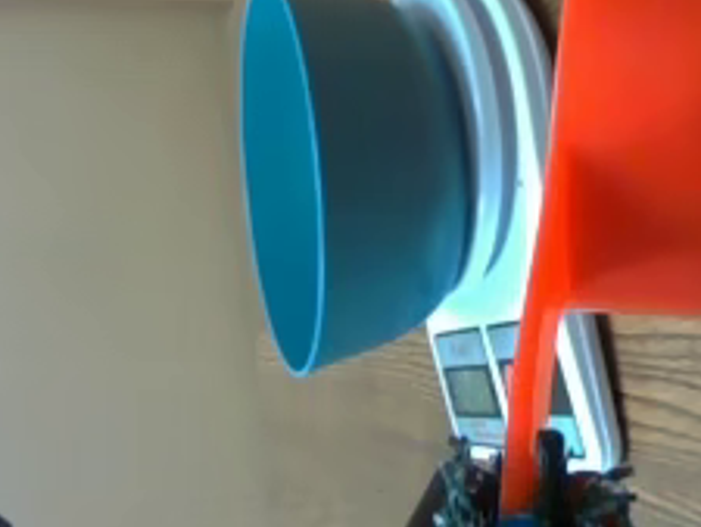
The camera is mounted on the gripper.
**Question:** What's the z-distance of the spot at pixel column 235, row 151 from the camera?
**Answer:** About 1.234 m

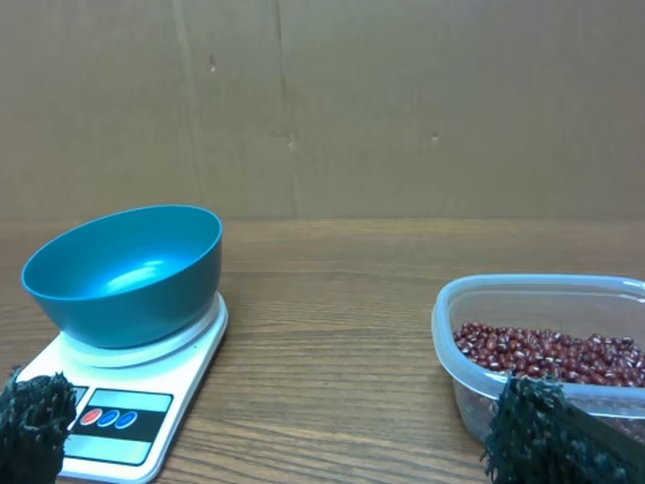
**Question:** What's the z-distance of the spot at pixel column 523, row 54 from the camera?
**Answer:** About 0.518 m

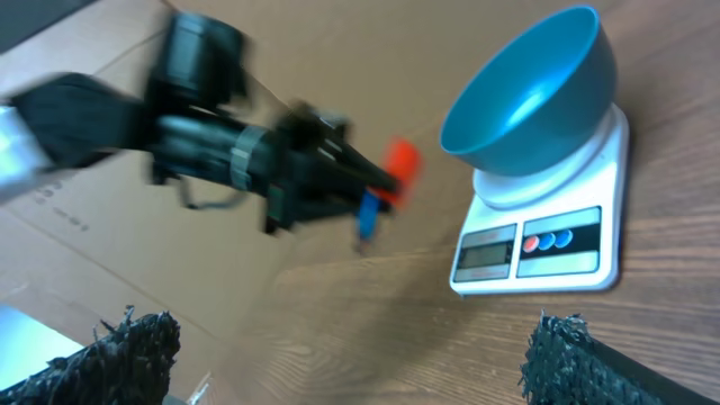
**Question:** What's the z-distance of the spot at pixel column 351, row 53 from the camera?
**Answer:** About 0.778 m

